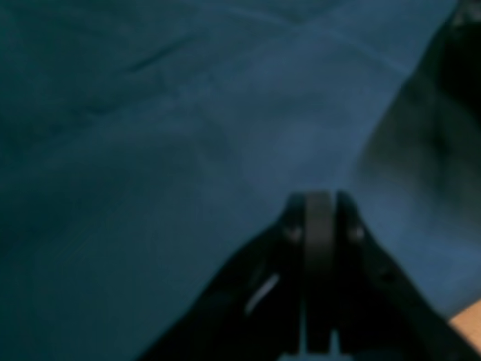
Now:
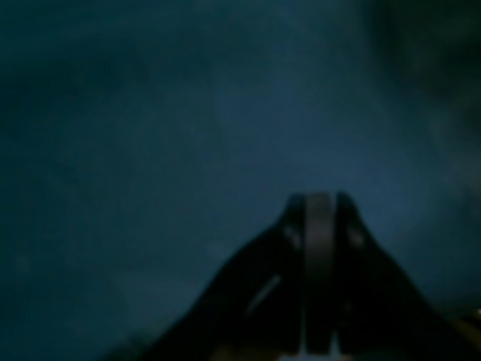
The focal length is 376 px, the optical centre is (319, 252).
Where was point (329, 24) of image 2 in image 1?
[171, 153]
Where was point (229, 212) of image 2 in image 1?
[119, 348]
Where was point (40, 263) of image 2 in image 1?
out of view
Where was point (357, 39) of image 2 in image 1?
[201, 161]
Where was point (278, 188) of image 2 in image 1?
[162, 312]
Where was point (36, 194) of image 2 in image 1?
out of view
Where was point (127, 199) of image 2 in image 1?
out of view
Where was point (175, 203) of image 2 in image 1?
[60, 356]
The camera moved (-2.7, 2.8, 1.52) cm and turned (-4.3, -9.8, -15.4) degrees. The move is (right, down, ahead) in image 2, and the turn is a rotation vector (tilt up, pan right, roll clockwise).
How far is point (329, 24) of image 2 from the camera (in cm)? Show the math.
Match in image 1: (171, 153)
Lens distortion: small
Without the rotation = (171, 153) rotated by (4.3, 9.8, 15.4) degrees = (272, 101)
Parallax in y = 101 - 24 = 77 px
Pixels from centre = 101 - 252 = -151 px
Depth = (focal length × move down - pixels from centre × move ahead) / parallax = (376 × 2.8 - (-151) × 1.52) / 77 = (1052.8 - (-229.52)) / 77 = 1282.32 / 77 = 16.7 cm
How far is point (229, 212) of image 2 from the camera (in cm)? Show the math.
Match in image 1: (119, 348)
Lens distortion: small
Without the rotation = (119, 348) rotated by (4.3, 9.8, 15.4) degrees = (184, 269)
Parallax in y = 269 - 212 = 57 px
Pixels from centre = 269 - 252 = 17 px
Depth = (focal length × move down - pixels from centre × move ahead) / parallax = (376 × 2.8 - 17 × 1.52) / 57 = (1052.8 - 25.84) / 57 = 1026.96 / 57 = 18.0 cm
